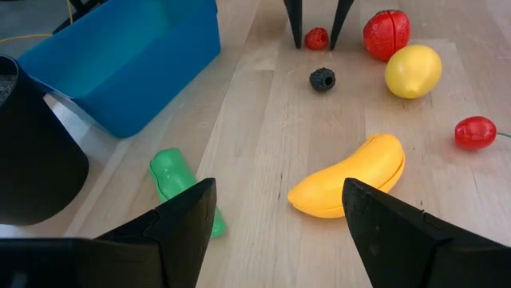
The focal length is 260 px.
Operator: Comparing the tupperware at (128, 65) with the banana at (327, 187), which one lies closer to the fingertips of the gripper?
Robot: the banana
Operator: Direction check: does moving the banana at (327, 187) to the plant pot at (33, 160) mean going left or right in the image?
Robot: left
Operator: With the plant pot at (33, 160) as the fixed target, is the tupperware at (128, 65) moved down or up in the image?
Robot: down
